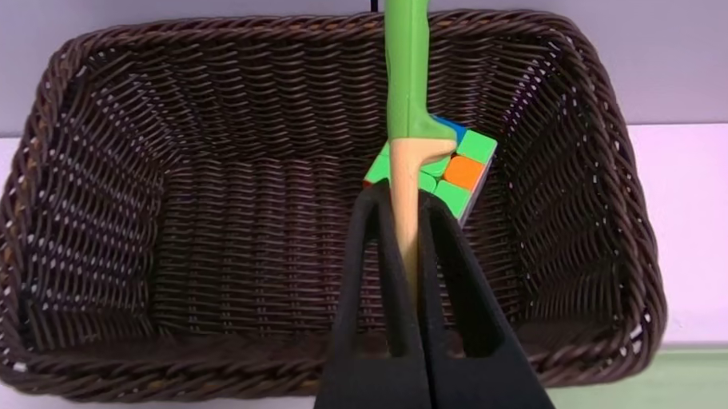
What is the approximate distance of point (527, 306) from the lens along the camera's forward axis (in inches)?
11.69

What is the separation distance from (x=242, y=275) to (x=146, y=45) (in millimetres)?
144

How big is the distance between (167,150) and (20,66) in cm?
10.5

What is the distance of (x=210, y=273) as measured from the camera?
31.7cm

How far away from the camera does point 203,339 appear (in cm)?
27.8

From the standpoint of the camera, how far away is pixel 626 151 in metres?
0.245

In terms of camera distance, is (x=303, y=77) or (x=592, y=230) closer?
(x=592, y=230)

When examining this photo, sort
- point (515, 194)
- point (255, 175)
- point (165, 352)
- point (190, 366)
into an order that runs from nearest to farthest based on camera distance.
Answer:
1. point (190, 366)
2. point (165, 352)
3. point (515, 194)
4. point (255, 175)

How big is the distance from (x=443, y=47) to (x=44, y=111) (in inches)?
8.48

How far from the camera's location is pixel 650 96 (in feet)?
1.173

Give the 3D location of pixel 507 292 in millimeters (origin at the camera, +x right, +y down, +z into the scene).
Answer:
(86, 53, 307)

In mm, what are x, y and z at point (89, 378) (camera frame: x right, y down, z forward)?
(-111, 70, 205)

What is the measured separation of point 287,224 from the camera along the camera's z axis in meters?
0.334

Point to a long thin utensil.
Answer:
(407, 45)

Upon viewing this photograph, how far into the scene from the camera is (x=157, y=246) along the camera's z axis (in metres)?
0.325

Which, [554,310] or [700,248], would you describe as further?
[700,248]

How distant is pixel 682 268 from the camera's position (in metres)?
0.327

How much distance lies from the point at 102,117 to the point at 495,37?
0.747 ft
